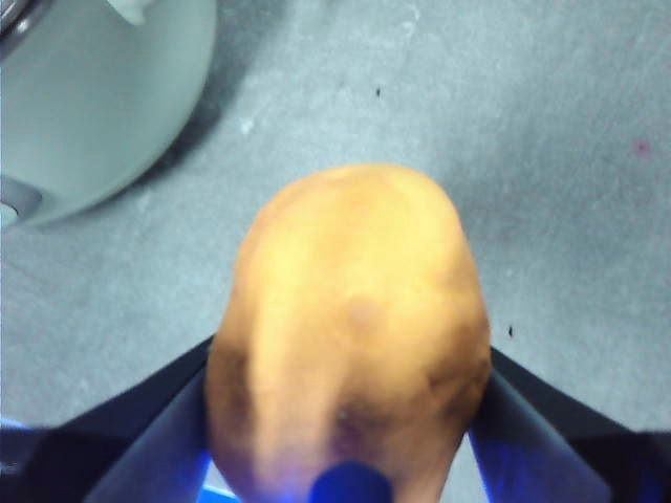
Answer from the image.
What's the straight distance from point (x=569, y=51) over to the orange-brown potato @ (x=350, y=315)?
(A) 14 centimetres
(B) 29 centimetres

(B)

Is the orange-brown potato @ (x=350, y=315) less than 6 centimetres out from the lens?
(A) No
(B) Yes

(A)

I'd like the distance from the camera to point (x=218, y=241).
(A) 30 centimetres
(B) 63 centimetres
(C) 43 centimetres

(A)

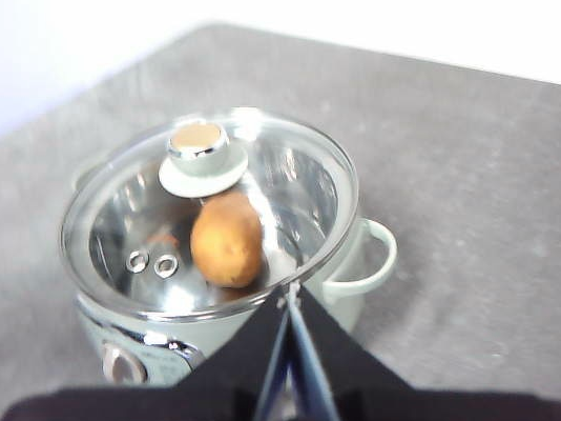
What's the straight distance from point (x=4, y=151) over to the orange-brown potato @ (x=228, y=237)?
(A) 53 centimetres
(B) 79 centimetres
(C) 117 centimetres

(A)

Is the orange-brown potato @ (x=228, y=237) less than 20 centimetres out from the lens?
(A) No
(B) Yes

(A)

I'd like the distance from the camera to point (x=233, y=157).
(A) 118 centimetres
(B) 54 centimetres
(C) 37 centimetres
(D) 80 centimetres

(C)

